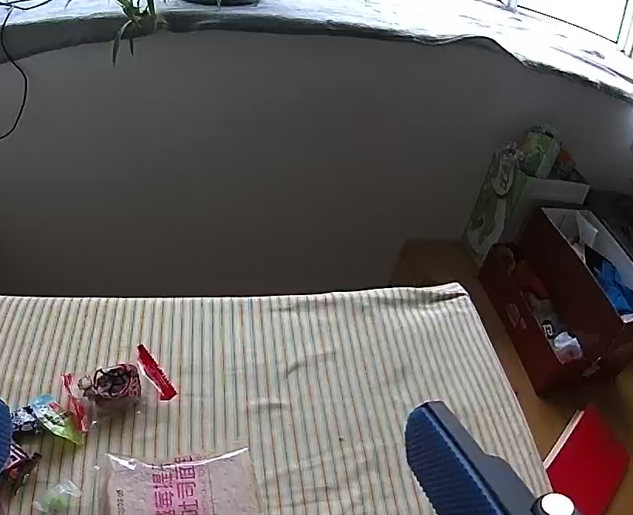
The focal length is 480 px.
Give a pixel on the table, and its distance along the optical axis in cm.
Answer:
(318, 351), 42.7 cm

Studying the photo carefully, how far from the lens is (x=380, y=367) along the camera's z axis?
424 millimetres

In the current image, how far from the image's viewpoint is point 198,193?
2.612ft

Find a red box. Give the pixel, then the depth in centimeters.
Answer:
(581, 304), 72.5 centimeters

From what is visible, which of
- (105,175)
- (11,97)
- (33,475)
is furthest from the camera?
(105,175)

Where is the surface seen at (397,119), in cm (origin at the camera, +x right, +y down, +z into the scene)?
(14.7, -23.4, 79.2)

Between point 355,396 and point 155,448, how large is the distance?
0.172 metres

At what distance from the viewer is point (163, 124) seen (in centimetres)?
69.9

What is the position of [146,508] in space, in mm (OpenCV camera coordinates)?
(-99, 159, 253)

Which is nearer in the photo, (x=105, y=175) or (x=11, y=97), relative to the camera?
(x=11, y=97)

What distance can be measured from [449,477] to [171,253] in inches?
32.84

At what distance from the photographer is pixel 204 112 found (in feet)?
2.311

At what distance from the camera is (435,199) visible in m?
0.929

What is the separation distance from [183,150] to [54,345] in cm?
44.6

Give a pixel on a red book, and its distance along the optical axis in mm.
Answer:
(589,471), 593 mm

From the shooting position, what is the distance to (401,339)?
1.478ft

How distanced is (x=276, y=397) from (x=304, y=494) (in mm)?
89

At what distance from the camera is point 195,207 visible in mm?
813

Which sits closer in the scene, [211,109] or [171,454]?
[171,454]

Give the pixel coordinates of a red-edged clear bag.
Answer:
[121,382]

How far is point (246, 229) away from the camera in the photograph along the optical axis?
0.870 metres
